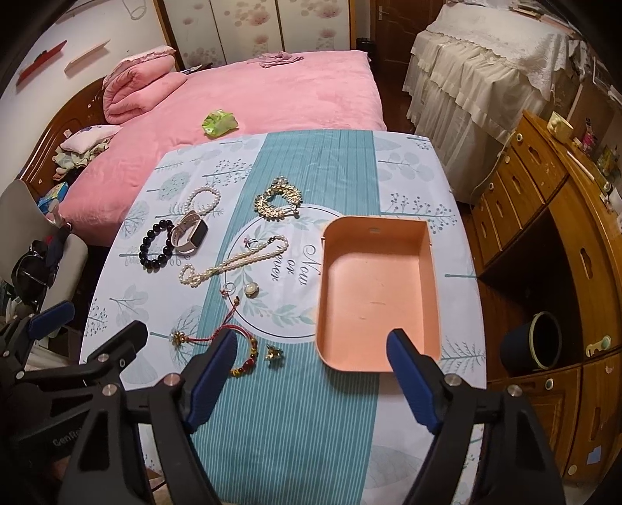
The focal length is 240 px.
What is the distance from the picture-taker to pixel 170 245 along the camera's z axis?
34.1 centimetres

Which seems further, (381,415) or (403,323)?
(403,323)

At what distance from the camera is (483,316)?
86.7 cm

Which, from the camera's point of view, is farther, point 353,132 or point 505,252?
point 505,252

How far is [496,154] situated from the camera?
750 mm

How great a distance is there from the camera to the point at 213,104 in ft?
2.981

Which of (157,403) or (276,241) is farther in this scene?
(276,241)

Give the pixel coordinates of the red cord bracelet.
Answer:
[243,350]

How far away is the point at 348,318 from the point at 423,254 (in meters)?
0.124

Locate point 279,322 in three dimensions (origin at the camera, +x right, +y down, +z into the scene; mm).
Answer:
(-39, 65, 279)

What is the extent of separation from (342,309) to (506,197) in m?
0.927

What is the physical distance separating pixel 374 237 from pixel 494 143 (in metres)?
0.990

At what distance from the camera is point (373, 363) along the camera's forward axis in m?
0.246

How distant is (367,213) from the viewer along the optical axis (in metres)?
0.343

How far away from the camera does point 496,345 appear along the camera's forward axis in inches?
31.35

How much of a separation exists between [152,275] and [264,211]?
21.4 cm

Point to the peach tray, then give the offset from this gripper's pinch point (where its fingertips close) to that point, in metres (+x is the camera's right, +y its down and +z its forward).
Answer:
(375, 288), offset (0.078, -0.011, 0.157)

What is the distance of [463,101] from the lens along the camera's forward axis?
0.742 meters

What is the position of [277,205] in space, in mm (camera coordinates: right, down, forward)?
(-54, -98, 364)
